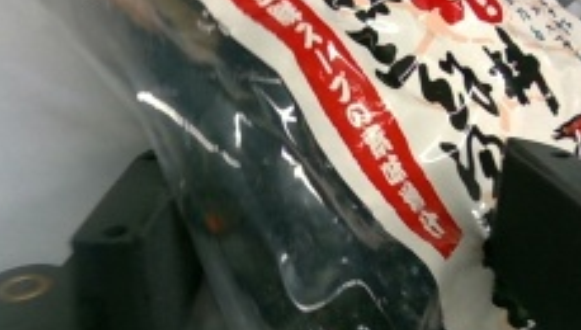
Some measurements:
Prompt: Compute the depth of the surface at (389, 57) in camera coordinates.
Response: The camera is 102 mm from the surface at (389, 57).

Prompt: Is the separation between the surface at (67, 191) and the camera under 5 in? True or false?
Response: true

